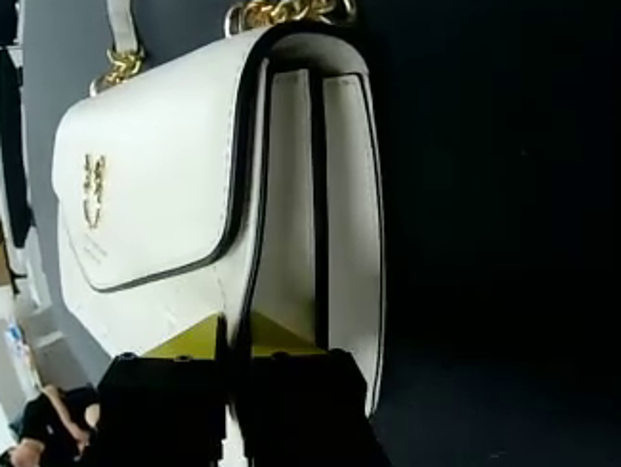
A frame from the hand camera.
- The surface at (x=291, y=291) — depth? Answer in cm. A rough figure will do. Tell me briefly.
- 12 centimeters.
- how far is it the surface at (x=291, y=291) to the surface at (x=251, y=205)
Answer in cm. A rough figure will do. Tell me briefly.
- The distance is about 3 centimeters.
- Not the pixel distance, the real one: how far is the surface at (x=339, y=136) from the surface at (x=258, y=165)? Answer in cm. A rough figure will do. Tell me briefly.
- roughly 3 centimeters
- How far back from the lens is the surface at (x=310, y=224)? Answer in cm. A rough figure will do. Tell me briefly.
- About 12 centimeters from the camera.
